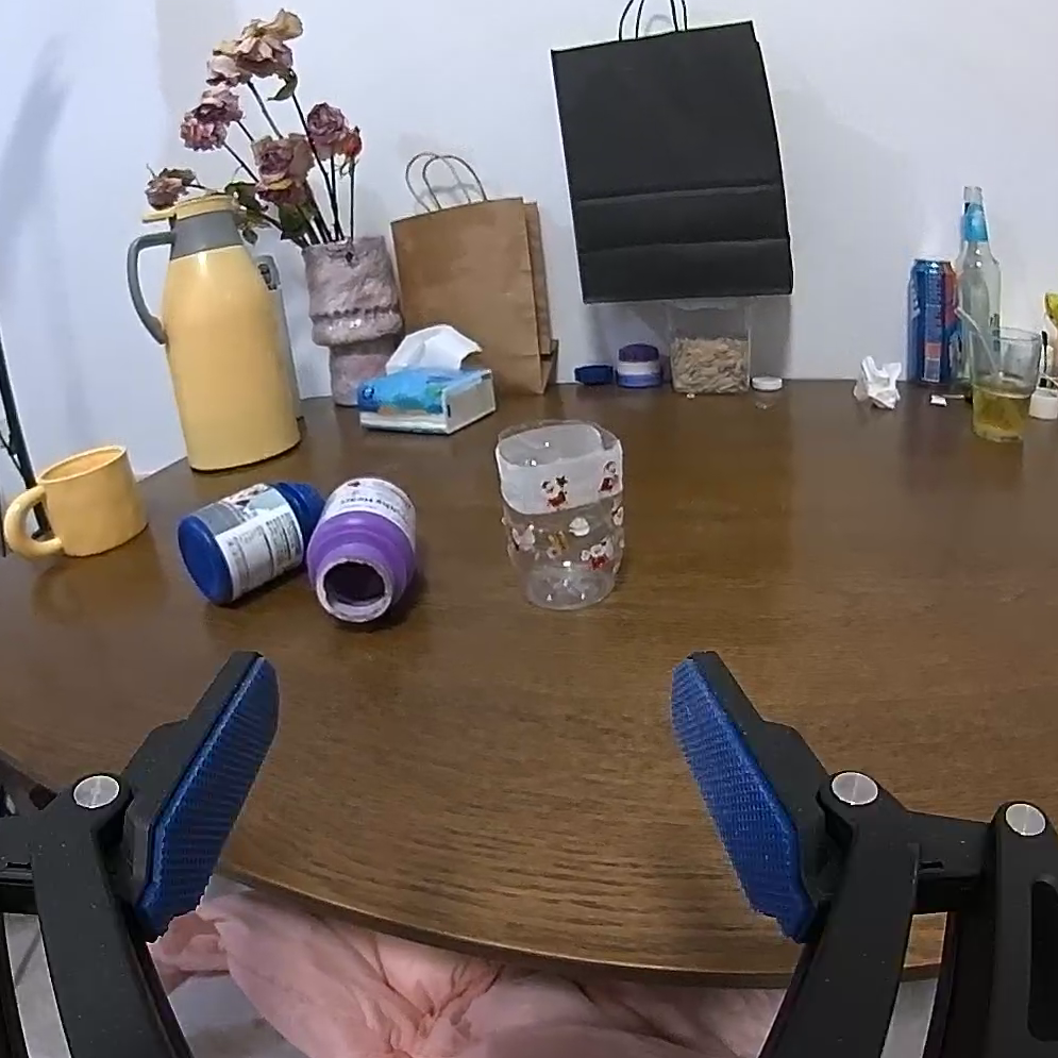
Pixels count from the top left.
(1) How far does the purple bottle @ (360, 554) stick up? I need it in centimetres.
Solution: 6.3 centimeters
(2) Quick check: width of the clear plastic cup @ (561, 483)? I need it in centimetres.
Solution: 6.5 centimeters
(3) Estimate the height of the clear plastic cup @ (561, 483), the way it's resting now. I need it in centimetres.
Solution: 8.9 centimeters
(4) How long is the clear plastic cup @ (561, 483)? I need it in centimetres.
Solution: 10.8 centimeters
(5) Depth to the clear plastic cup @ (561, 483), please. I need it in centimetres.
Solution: 32.6 centimeters
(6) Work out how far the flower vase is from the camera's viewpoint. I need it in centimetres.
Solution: 87.1 centimeters
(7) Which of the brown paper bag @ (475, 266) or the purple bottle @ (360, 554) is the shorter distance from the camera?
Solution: the purple bottle
